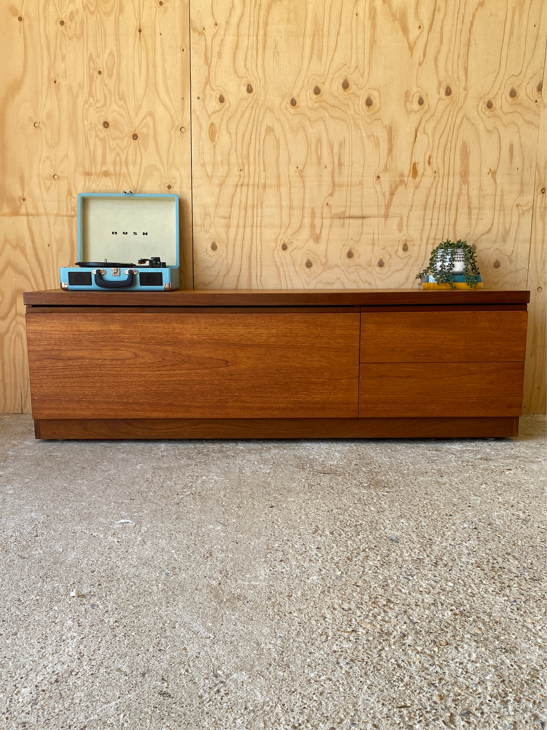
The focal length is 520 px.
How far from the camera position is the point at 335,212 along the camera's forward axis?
95.9 inches

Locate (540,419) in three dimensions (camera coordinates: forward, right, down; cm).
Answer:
(250, 129, 26)

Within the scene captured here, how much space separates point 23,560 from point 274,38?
2.30m

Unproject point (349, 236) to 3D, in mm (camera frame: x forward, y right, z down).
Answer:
(2449, 360, -606)

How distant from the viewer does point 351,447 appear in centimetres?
207

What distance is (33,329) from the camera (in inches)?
79.6

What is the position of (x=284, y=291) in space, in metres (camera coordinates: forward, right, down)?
(2.13, 0.05, -0.30)

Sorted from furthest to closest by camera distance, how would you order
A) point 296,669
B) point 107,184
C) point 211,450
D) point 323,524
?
point 107,184 > point 211,450 > point 323,524 > point 296,669

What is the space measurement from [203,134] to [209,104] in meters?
0.14

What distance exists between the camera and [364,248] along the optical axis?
2457 mm

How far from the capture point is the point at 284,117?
7.80 ft

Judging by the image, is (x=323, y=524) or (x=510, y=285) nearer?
(x=323, y=524)

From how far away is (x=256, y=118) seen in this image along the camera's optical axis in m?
2.38

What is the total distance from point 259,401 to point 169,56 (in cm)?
162

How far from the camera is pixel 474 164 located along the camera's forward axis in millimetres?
2408

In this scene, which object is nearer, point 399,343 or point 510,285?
point 399,343

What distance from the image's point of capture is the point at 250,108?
2.37 metres

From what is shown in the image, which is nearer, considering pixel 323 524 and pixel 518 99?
pixel 323 524

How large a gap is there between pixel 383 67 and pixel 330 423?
1632 millimetres

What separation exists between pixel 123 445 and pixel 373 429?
102cm

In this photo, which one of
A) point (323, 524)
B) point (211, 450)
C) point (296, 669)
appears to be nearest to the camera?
point (296, 669)

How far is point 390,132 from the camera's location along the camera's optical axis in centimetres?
239

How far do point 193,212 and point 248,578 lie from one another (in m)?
1.79
